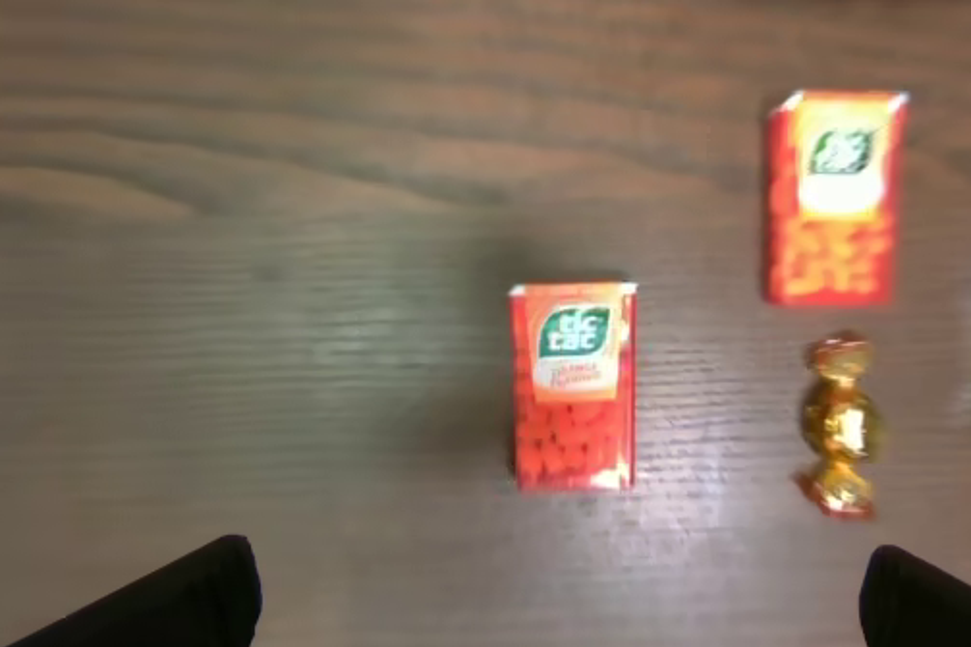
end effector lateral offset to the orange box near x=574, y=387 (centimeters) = right 0.2
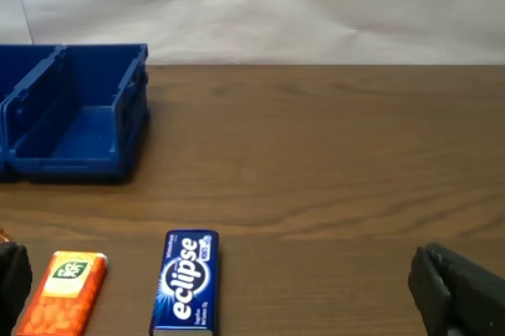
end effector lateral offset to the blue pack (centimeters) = left 2.8
